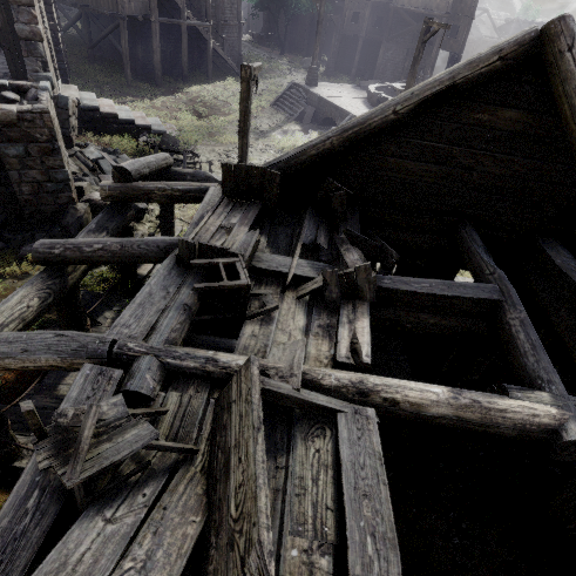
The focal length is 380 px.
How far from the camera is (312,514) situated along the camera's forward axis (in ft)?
9.51

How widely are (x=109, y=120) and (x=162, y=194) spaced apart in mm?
13570

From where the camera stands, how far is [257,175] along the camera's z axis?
255 inches

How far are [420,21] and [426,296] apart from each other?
3982 centimetres

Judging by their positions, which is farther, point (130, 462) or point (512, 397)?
point (512, 397)

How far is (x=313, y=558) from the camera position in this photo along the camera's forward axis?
267 centimetres

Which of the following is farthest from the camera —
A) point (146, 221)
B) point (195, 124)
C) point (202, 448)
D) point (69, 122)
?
point (195, 124)

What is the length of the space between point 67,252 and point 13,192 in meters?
6.08

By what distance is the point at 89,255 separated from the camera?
5.79 m

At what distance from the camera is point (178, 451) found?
2.99 meters

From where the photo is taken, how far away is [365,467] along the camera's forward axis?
315cm

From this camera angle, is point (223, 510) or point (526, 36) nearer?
point (223, 510)

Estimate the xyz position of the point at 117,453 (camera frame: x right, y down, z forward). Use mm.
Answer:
(-1178, 1149, 2562)

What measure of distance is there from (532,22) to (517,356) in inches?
3626

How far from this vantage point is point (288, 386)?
3.47m

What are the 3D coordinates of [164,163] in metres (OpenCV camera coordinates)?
(-2.95, -2.96, 9.14)

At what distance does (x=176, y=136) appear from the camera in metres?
19.3

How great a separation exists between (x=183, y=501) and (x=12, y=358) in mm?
2530

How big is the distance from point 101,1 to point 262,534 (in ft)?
108

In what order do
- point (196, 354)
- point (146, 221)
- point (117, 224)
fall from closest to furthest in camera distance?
point (196, 354)
point (117, 224)
point (146, 221)

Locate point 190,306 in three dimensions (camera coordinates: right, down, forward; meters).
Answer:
(-1.17, 0.23, 4.51)

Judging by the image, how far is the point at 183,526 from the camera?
2.55 metres

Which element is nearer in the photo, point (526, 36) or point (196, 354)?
point (196, 354)
